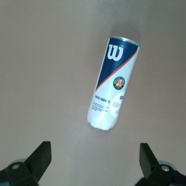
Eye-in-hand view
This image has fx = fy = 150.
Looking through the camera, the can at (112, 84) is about 33.0 cm away.
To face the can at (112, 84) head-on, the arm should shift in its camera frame up.
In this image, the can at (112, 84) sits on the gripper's right.
